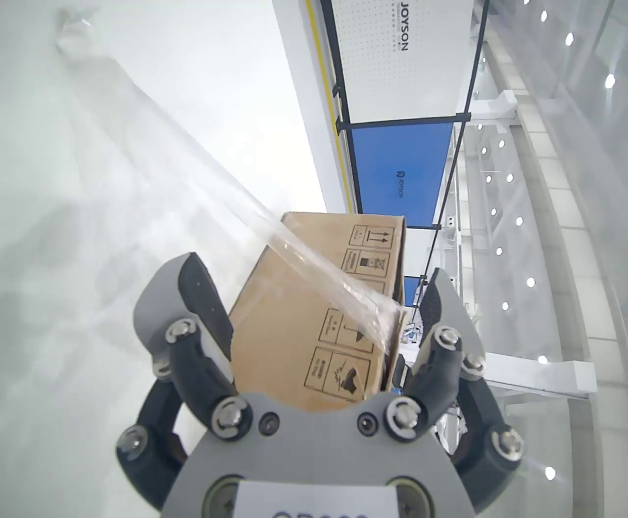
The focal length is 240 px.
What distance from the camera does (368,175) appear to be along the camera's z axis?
2.58 meters

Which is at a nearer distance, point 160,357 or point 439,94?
point 160,357

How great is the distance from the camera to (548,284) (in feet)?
16.19

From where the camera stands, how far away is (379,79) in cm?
180.3

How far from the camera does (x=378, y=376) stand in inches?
7.45

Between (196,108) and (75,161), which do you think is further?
(196,108)

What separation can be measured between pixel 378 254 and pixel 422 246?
10.967 feet

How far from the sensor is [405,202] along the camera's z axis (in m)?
2.75

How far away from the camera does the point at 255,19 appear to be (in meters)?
0.25

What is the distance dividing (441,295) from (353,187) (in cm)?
285.7

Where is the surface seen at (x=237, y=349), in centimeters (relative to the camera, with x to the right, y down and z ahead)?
(-8.2, 9.3, 23.9)

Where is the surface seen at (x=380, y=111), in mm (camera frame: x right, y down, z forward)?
(555, -1292, 1998)

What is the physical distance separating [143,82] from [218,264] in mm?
159

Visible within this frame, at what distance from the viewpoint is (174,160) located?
0.19m

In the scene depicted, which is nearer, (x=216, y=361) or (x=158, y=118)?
(x=216, y=361)

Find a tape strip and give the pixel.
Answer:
(315,266)

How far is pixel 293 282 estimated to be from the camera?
0.862 feet

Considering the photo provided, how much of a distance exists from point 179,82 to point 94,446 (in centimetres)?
27.5
